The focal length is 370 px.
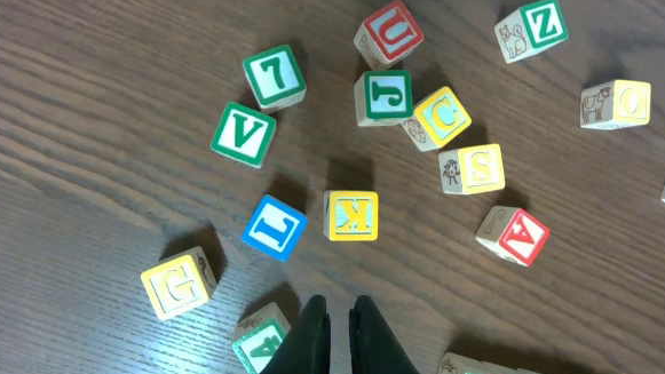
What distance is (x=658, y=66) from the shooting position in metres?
0.293

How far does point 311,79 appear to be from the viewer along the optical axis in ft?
0.828

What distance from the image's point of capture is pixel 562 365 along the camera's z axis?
0.282 metres

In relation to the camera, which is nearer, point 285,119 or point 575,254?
point 285,119

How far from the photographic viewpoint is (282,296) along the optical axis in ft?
0.821

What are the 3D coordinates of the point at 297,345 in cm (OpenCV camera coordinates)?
(-0.6, 2.9, 6.7)

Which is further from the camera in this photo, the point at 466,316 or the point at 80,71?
the point at 466,316

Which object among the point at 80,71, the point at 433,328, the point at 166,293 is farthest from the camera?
the point at 433,328

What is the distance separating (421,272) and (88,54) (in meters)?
0.262

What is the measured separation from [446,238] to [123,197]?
0.720 ft

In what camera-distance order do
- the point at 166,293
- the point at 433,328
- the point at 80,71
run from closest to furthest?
the point at 166,293 < the point at 80,71 < the point at 433,328

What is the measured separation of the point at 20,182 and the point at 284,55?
179 mm

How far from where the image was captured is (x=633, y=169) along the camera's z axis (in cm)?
29.0

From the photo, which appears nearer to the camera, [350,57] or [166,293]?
[166,293]

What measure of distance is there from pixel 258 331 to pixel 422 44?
22.1 centimetres

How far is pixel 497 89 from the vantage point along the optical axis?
272mm

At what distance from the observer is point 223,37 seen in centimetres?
24.4

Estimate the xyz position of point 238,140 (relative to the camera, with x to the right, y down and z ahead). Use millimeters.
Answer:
(-54, -27, 216)

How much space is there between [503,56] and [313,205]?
17.9 cm

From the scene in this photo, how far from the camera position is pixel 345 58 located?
25.6 cm

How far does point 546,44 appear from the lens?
0.245 meters

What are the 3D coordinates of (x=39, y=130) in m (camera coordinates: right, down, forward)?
(-0.180, -0.034, 0.228)

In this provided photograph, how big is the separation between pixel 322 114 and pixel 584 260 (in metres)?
0.231
